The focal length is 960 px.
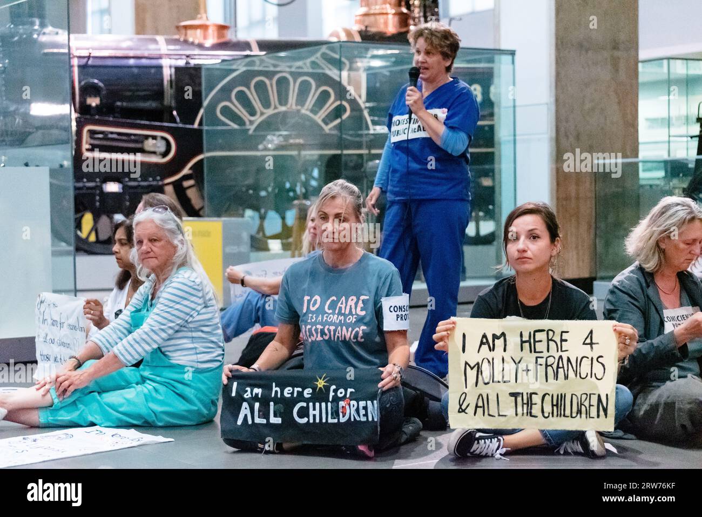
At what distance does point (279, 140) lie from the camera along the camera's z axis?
926 cm

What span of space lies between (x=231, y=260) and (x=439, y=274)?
14.4 feet

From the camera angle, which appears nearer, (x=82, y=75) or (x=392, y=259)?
(x=392, y=259)

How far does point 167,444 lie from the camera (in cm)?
411

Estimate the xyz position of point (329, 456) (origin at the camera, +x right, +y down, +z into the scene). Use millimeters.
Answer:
(-85, 785, 3816)

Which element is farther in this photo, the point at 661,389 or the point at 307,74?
the point at 307,74

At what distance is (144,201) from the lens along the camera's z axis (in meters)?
4.96

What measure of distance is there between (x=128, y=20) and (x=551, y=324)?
1250cm

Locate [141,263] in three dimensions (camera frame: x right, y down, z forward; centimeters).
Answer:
(-98, 2, 452)

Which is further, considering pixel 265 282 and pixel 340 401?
pixel 265 282

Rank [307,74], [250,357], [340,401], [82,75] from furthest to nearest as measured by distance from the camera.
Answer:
[82,75]
[307,74]
[250,357]
[340,401]

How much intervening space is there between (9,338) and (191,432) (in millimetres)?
2478

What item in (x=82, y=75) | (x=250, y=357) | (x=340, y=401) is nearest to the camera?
(x=340, y=401)

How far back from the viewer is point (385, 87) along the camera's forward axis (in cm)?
827

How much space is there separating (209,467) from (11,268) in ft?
10.7

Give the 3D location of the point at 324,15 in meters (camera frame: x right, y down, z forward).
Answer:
(-0.50, -4.65, 18.47)

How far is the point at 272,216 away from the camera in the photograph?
928 centimetres

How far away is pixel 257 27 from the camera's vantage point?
19281mm

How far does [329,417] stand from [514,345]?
77cm

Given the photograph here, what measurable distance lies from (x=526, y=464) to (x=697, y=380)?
35.3 inches

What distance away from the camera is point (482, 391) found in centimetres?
360

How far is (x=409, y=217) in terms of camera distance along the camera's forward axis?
5.08m
